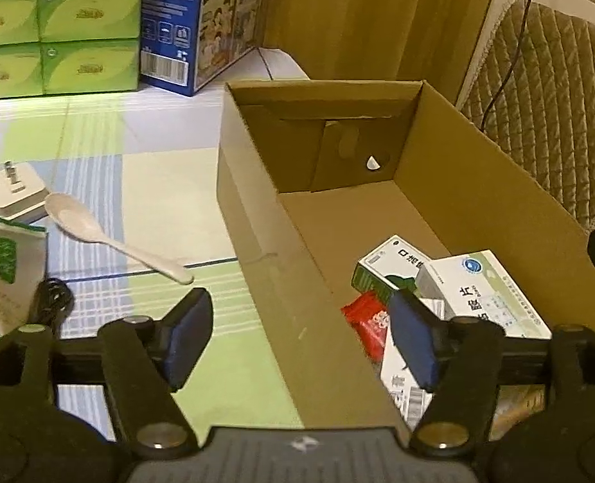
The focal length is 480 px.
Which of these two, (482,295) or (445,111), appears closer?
(482,295)

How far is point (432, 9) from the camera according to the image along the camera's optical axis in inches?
33.79

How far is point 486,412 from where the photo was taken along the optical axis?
69 millimetres

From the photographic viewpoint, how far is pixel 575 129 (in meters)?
0.712

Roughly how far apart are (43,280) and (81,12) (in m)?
0.347

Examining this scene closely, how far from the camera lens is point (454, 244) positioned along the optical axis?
1.546 feet

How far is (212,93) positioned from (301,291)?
44.9 centimetres

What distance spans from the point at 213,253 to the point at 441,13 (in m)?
0.749

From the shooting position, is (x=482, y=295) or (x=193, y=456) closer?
(x=193, y=456)

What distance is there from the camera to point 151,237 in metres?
0.431

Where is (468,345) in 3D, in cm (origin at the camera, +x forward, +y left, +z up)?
(9.0, -3.4, -2.1)

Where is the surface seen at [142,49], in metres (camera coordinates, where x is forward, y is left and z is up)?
(0.597, 0.215, 0.259)

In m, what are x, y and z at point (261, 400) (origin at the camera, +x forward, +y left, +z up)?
(0.335, 0.026, -0.116)

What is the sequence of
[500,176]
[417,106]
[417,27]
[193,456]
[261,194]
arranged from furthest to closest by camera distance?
[417,27]
[417,106]
[500,176]
[261,194]
[193,456]

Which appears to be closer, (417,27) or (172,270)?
(172,270)

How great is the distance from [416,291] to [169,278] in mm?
209

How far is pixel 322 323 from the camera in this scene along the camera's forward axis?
9.98 inches

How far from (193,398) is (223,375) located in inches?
1.19

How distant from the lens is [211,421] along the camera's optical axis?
315 mm

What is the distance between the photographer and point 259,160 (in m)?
0.317

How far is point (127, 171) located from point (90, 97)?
174 mm

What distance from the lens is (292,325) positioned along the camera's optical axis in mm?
304

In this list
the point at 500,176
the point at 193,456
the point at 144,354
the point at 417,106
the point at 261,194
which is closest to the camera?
the point at 193,456
